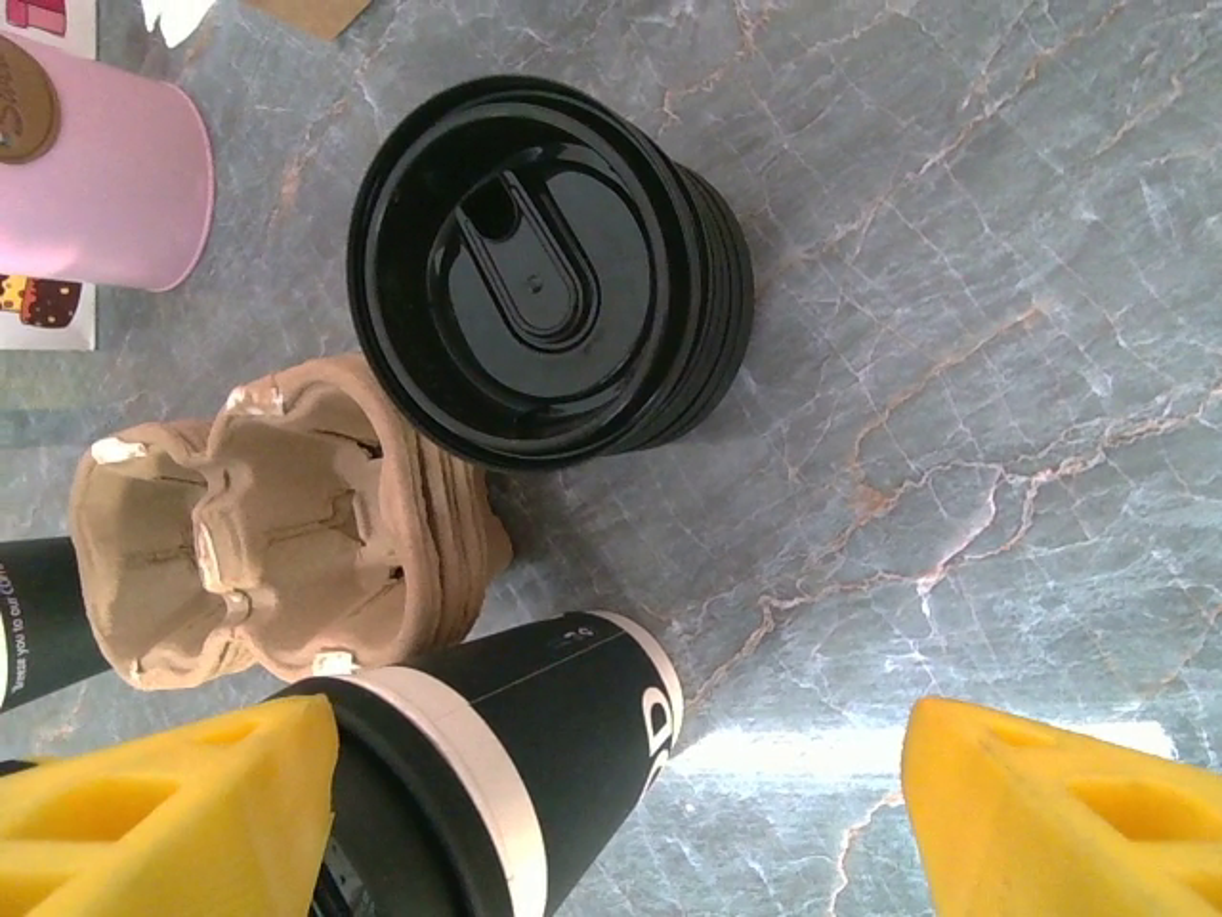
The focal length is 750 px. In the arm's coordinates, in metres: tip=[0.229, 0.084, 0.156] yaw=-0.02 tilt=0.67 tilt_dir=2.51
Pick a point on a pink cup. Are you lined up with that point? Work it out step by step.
Pink cup: at (96, 172)
Where the gripper would land if lowered straight down: (893, 539)
Error right in the image: about -0.322 m
Error up in the image: about 0.137 m
Image right, in the arm's axes = (cos(yaw), sin(yaw)) = (cos(-0.02), sin(-0.02)) = (1.000, -0.020)
Image up, in the arm's axes = (-sin(yaw), cos(yaw)) = (0.020, 1.000)
Move = error right * image right + error up * image up = -0.322 * (1.000, -0.020) + 0.137 * (0.020, 1.000) = (-0.319, 0.143) m
New position = tip + move = (0.229, 0.084) + (-0.319, 0.143) = (-0.090, 0.227) m
Distance to move = sqrt((-0.319)^2 + 0.143^2) = 0.350 m
Lined up (within 0.02 m)? 0.350 >= 0.02, so no
